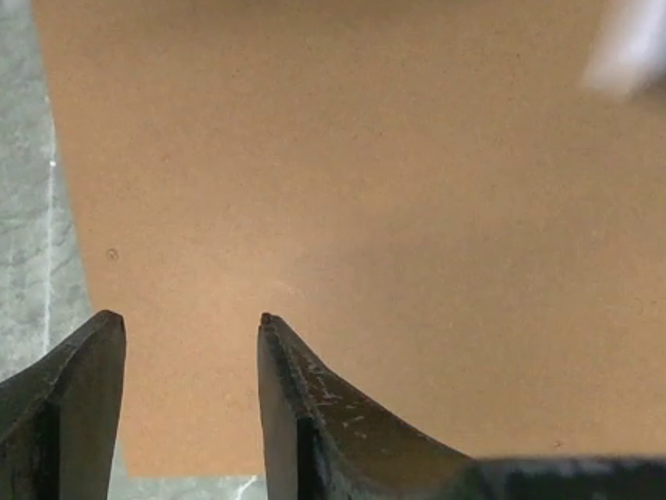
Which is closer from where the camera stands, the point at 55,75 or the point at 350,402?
the point at 350,402

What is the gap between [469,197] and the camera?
0.266 meters

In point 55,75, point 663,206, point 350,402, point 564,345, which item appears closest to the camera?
point 350,402

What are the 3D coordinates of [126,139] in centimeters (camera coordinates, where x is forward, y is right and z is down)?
(25.0, -7.9, -4.3)

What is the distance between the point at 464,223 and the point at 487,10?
0.078 m

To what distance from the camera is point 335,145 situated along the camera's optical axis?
0.839ft

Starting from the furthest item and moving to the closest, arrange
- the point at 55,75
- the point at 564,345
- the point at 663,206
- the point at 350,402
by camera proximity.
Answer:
the point at 564,345
the point at 663,206
the point at 55,75
the point at 350,402

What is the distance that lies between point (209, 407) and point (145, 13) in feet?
0.556

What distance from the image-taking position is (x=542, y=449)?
0.313 m

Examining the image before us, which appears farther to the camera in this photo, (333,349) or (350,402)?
(333,349)

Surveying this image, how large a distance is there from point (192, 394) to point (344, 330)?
0.245 ft

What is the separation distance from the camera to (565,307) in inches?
11.23

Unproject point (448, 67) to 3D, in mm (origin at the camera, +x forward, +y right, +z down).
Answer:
(247, 40, -64)

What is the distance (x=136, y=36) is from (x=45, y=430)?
188 millimetres

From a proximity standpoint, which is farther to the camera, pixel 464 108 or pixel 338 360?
pixel 338 360

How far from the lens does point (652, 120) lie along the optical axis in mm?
258

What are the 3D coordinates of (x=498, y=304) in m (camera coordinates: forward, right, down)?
(0.284, 0.065, 0.022)

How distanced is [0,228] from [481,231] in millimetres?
195

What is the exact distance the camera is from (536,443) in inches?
12.28

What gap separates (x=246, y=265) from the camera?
0.273 metres

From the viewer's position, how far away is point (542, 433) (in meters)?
0.310

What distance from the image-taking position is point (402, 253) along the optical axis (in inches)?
10.75

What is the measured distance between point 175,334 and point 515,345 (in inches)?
5.57
